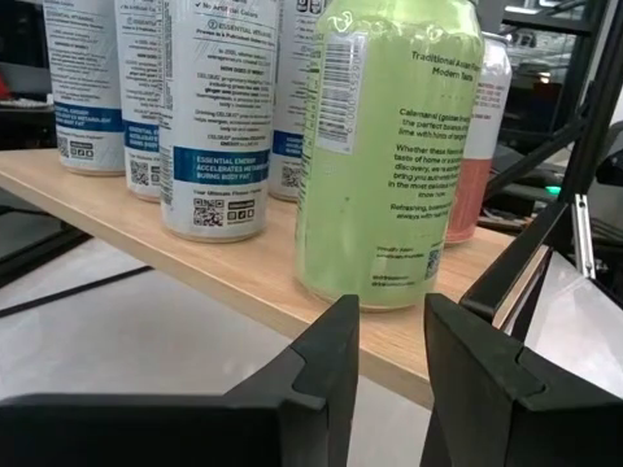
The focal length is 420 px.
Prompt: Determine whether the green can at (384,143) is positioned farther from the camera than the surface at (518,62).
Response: No.

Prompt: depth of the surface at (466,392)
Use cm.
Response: Looks like 7.2 cm.

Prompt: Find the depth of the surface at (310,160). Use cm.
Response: About 16.1 cm from the camera.

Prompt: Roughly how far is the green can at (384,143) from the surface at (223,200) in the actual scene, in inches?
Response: Best guess: 4.1 in.

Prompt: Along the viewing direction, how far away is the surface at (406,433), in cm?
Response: Depth: 31.0 cm.

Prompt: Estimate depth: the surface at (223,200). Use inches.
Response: The surface at (223,200) sits about 8.6 in away.

